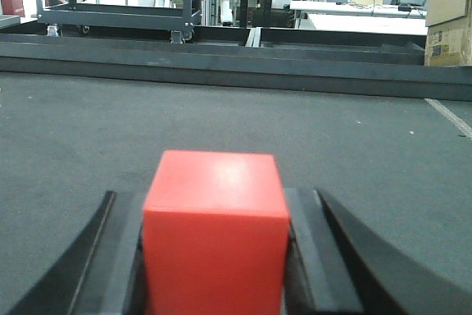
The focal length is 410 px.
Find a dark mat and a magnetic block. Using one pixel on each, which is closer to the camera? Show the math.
Dark mat: at (71, 145), depth ≈ 67.9 cm
Magnetic block: at (217, 235), depth ≈ 8.7 cm
Depths: 8.7 < 67.9
Closer: magnetic block
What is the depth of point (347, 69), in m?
0.928
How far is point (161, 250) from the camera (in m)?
0.088
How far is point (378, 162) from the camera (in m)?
0.648
